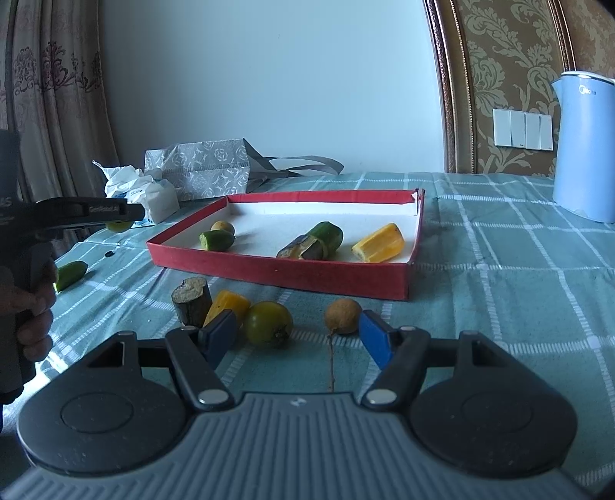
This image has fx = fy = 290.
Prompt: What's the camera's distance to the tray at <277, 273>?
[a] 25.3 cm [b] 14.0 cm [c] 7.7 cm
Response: a

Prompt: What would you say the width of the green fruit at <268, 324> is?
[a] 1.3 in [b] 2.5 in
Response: a

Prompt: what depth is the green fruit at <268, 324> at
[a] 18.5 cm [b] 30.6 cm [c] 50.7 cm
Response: a

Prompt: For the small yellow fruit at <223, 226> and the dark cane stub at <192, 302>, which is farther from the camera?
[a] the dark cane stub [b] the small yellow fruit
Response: b

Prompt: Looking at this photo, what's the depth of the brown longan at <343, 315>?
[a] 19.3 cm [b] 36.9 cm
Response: a

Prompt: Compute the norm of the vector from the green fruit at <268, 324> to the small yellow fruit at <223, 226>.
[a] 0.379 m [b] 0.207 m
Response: b

